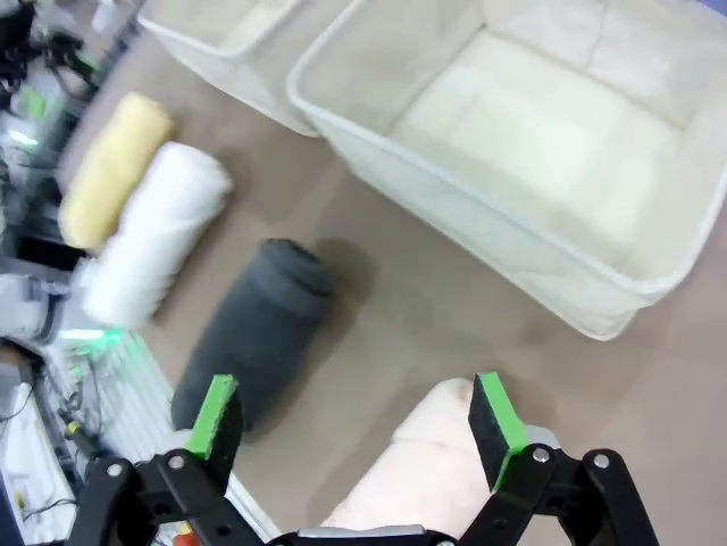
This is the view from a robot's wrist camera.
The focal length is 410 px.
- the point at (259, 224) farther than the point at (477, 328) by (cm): 10.5
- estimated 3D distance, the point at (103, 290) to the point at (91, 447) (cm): 46.9
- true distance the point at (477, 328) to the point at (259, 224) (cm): 24.0
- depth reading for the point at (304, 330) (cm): 31.9
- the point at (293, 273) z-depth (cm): 30.4
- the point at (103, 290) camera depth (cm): 39.2
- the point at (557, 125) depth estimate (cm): 31.0
